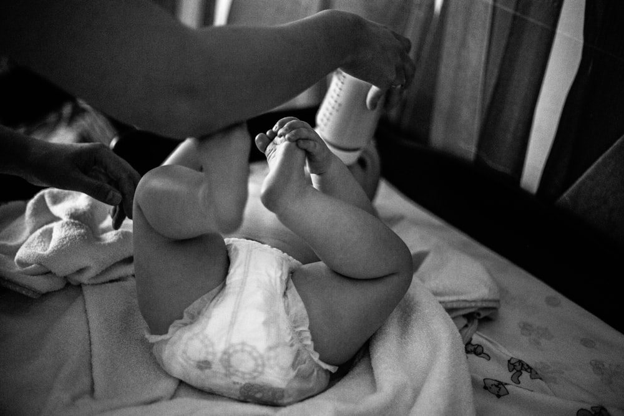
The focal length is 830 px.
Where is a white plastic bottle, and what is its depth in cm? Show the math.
Position in the image: (346, 116)
Edges: (346, 74), (346, 164)
Apparent size = 164 - 74 = 90 px
Actual size ≈ 12.7 cm
Distance = focal length × actual size / apparent size = 830 × 12.7 / 90 = 117.1 cm
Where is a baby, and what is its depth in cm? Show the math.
Position in the image: (261, 264)
Edges: (193, 140), (326, 386)
Apparent size = √((326 - 193)² + (386 - 140)²) = 280 px
Actual size ≈ 31.9 cm
Distance = focal length × actual size / apparent size = 830 × 31.9 / 280 = 94.6 cm
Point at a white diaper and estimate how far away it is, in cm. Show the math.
Position in the image: (248, 333)
Edges: (229, 395), (272, 247)
Apparent size = √((272 - 229)² + (395 - 247)²) = 154 px
Actual size ≈ 17.5 cm
Distance = focal length × actual size / apparent size = 830 × 17.5 / 154 = 94.3 cm
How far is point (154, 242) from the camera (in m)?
0.926
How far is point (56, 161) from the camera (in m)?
1.048
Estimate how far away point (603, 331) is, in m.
1.143
